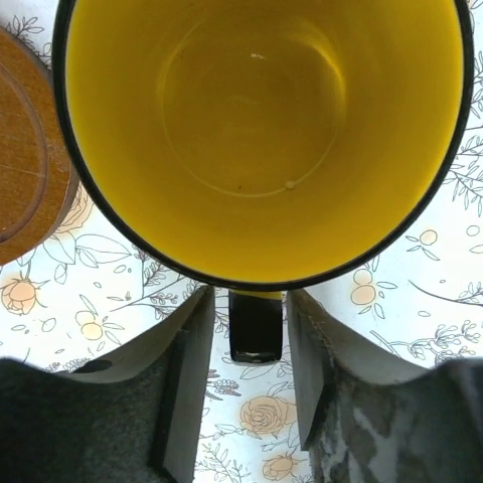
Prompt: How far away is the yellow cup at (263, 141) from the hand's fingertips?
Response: ~6.4 centimeters

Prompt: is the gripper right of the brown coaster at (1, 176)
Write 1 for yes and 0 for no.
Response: 1

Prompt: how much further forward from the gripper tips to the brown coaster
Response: ~4.8 centimeters

